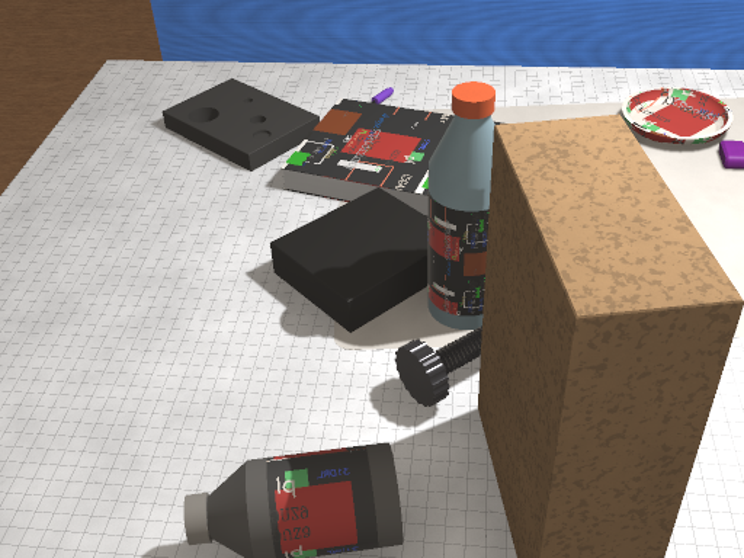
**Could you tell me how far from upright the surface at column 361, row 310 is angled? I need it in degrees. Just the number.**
0

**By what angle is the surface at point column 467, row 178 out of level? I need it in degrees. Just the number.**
65

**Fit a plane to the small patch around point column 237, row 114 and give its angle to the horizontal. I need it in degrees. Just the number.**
0

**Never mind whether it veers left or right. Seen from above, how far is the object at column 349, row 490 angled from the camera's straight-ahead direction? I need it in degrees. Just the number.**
84

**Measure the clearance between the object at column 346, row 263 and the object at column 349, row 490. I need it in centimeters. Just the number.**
15

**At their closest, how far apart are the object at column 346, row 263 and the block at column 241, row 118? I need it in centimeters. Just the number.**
15

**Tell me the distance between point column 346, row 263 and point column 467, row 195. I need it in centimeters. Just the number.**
14

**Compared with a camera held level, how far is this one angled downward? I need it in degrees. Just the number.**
40

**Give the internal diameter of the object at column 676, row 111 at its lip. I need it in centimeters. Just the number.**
10

